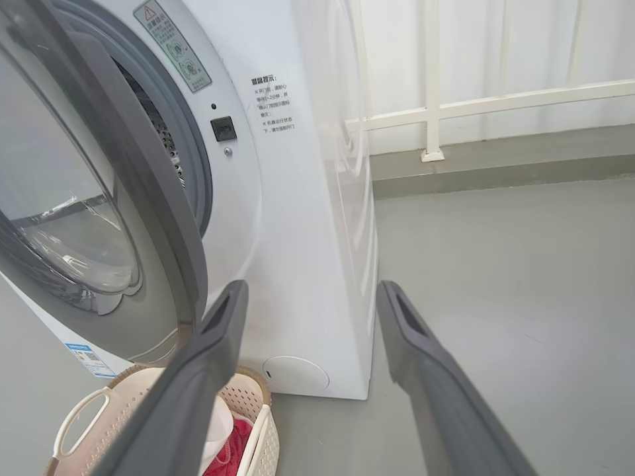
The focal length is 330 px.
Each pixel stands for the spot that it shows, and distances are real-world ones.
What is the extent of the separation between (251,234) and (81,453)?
0.417 m

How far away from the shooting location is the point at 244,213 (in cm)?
37.7

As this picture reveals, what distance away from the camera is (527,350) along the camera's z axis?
0.577 metres

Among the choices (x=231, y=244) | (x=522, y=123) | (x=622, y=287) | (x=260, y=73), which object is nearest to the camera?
(x=260, y=73)

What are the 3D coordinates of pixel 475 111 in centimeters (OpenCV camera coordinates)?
(52.2, -41.7, 112.5)

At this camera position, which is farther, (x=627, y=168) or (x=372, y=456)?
(x=627, y=168)

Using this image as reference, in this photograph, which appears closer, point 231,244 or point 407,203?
point 231,244

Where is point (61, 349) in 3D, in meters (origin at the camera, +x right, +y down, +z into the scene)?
(-0.693, 0.300, 0.813)

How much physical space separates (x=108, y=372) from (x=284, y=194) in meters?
0.607

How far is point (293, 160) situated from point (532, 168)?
3.326 feet

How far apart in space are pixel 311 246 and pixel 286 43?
19.3cm

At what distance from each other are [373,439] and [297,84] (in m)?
0.501

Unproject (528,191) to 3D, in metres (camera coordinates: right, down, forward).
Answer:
(0.656, -0.144, 1.048)

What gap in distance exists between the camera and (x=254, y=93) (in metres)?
0.291

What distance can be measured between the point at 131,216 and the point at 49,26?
0.366 feet

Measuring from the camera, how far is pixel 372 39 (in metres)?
1.118

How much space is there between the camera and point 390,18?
1.078 meters

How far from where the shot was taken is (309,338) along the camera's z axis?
0.452m

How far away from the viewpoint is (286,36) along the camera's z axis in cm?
26.6

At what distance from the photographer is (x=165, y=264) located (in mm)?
241

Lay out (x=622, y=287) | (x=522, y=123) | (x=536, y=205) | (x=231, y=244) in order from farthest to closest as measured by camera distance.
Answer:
1. (x=522, y=123)
2. (x=536, y=205)
3. (x=622, y=287)
4. (x=231, y=244)

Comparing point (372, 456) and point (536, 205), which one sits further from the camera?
point (536, 205)

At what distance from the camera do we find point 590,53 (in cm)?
99.5
